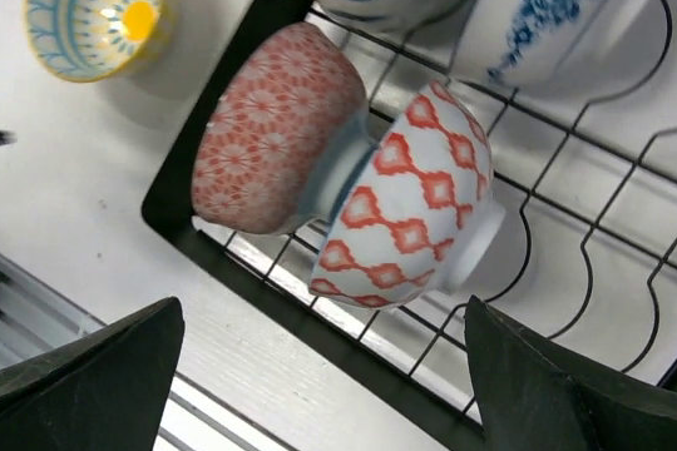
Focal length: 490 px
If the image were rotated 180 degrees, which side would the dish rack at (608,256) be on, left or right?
Left.
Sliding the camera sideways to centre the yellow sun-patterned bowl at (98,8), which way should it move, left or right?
Left.
